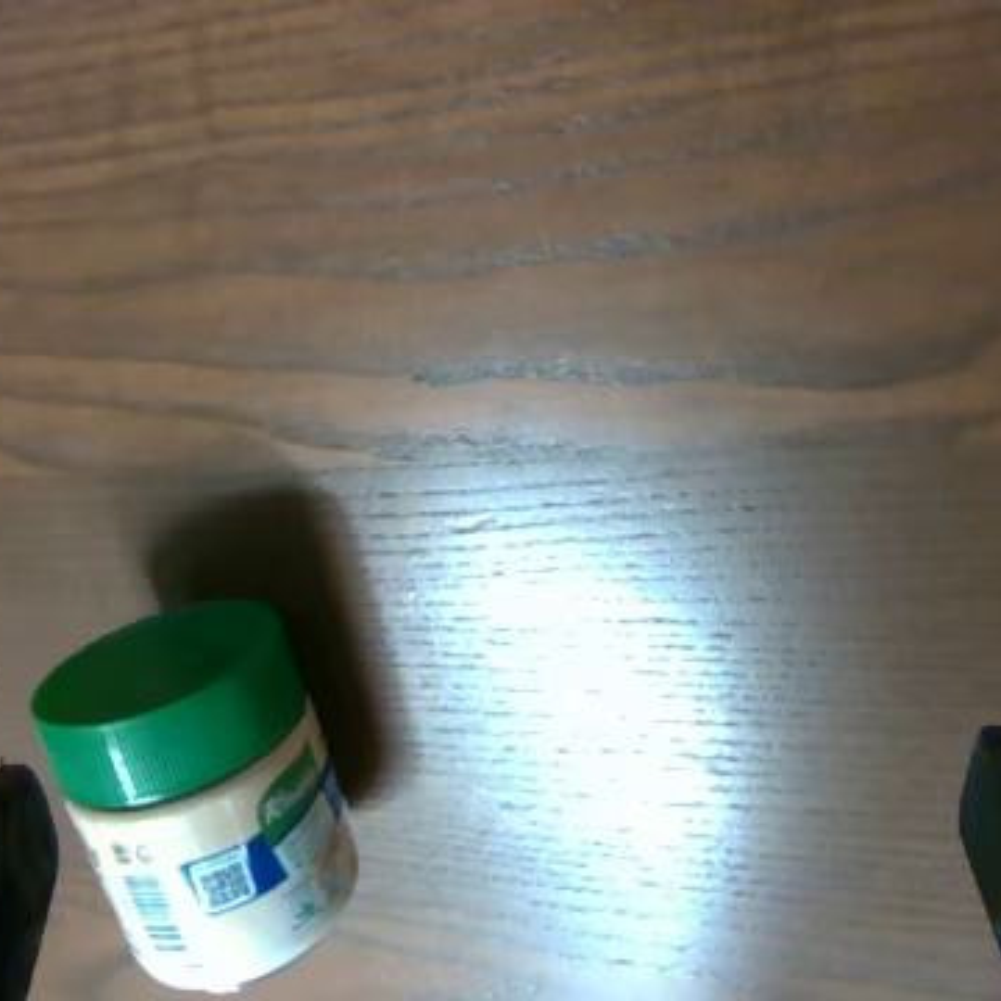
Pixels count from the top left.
Length of the straight line joining the barcode at pixel (x=143, y=885) and the green lid at pixel (x=173, y=699)?
=> About 1.9 inches.
Please work out how wide the green lid at pixel (x=173, y=699) is.
=> About 2.4 inches.
What's the distance from my viewpoint to the green lid at pixel (x=173, y=699)?
=> About 8.3 inches.
Report the depth value at the barcode at pixel (x=143, y=885).
=> About 8.5 inches.
